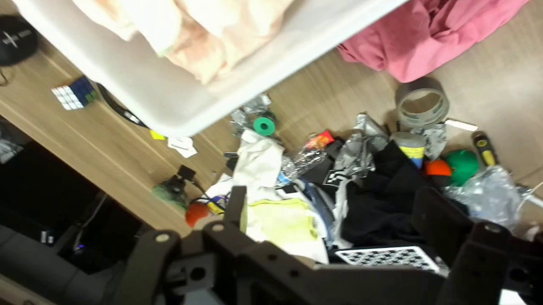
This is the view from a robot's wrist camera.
* **viewer distance to the spot at pixel x=266, y=126:** 71cm
* **camera-to-spot at pixel x=390, y=173 distance:** 64cm
* **the spot at pixel x=268, y=74 distance from lens:** 26cm
* **the spot at pixel x=323, y=206 z-depth:** 79cm
* **the spot at pixel x=445, y=257 distance from viewpoint:** 13cm
* **foreground pick, the spot at pixel x=215, y=270 vs the spot at pixel x=233, y=171:** The spot at pixel x=215, y=270
* **Distance (the spot at pixel x=390, y=173, the spot at pixel x=266, y=126):** 29cm
